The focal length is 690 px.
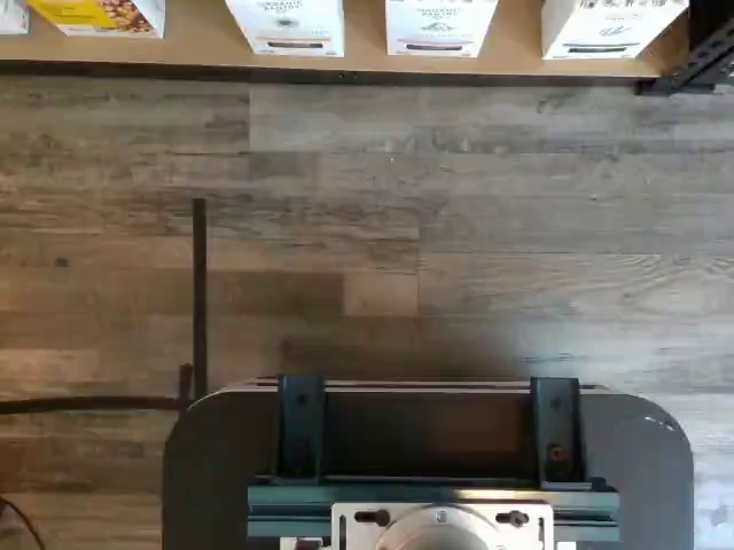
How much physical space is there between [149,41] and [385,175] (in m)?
0.362

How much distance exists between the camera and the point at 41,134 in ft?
3.290

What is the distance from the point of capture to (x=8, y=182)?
1.003 m

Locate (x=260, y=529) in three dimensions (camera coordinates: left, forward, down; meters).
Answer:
(0.100, 0.599, 0.209)

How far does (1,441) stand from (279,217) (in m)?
0.513

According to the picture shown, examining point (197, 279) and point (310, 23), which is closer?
point (310, 23)

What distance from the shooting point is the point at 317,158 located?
99.4cm

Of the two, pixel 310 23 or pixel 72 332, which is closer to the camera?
pixel 310 23

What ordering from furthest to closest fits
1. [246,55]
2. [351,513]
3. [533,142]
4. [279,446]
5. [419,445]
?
[533,142]
[246,55]
[419,445]
[279,446]
[351,513]

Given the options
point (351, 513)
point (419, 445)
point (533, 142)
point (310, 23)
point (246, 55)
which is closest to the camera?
point (351, 513)

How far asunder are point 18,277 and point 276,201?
15.26 inches

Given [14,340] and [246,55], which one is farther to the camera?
[14,340]

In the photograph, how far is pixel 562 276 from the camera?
0.983 meters

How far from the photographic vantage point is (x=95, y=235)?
1000 mm

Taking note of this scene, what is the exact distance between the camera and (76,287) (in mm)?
1000

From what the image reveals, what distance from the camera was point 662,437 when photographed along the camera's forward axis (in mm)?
661

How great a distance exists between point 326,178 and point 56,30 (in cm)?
40.5

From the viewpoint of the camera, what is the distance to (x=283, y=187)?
39.12 inches

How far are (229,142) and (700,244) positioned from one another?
2.241ft

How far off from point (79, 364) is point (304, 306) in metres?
0.333

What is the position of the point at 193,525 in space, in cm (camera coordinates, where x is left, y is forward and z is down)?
(17.8, 67.5, 23.1)

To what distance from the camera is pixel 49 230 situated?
1.002 m

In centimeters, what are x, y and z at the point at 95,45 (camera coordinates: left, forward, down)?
(37.4, 92.8, -32.3)
